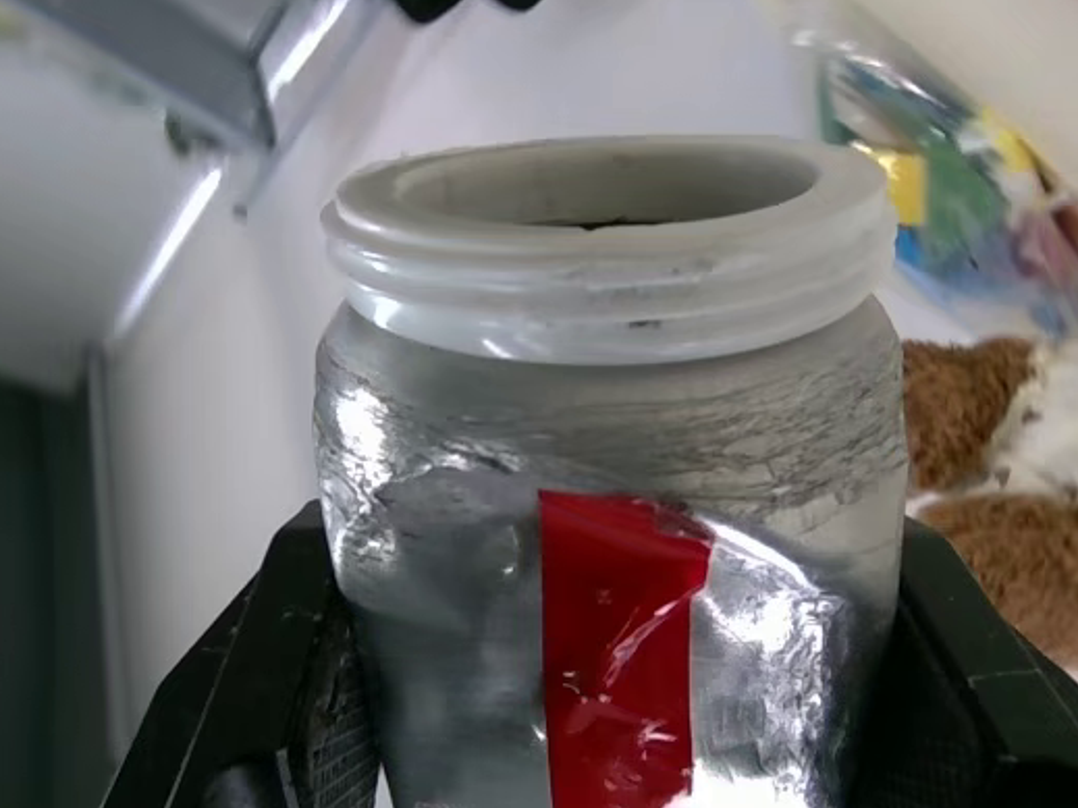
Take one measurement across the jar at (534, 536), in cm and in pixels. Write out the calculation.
Real span ≈ 4.6 cm
Edge pixels: (329, 536), (900, 536)
Span in the image = 900 - 329 = 571 px
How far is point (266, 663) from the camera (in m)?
0.064
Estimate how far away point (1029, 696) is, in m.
0.060
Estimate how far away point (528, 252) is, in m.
0.055
